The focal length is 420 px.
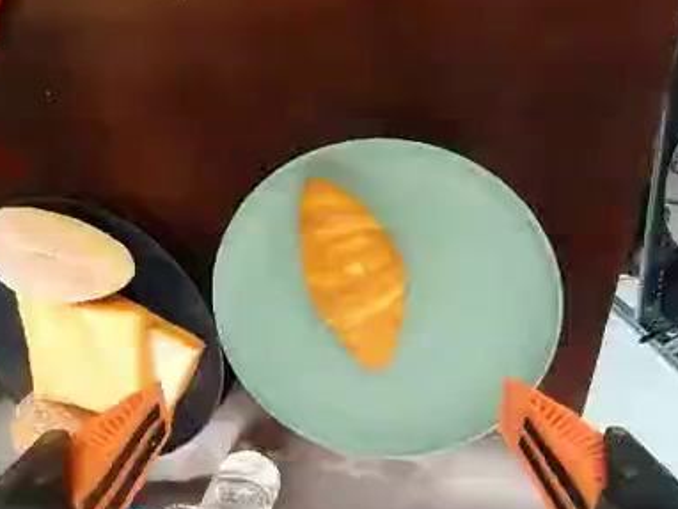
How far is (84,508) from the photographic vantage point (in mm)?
113

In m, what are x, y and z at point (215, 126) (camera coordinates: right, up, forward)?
(-0.087, 0.089, 0.313)

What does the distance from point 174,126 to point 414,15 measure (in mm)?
176

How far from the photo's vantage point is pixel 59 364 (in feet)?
1.14

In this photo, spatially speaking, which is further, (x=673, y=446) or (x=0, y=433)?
(x=673, y=446)

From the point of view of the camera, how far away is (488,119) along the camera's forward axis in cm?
28.1

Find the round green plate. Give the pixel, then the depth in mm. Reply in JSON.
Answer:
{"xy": [487, 293], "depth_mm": 303}

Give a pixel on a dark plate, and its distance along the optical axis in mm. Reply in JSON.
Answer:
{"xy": [204, 391], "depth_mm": 368}

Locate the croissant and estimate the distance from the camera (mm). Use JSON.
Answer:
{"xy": [352, 275], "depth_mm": 273}

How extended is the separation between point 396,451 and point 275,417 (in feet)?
0.35

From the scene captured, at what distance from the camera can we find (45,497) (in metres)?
0.10

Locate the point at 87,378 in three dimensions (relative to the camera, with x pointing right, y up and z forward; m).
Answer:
(-0.212, -0.104, 0.345)

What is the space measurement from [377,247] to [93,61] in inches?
9.44

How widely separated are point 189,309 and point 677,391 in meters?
1.23

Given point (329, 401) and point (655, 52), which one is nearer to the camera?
point (655, 52)

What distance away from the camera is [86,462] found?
12.4cm

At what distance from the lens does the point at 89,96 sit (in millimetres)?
322

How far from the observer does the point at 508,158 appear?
0.934 ft

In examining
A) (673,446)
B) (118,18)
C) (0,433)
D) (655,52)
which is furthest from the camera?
(673,446)

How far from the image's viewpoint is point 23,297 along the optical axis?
33.6 centimetres
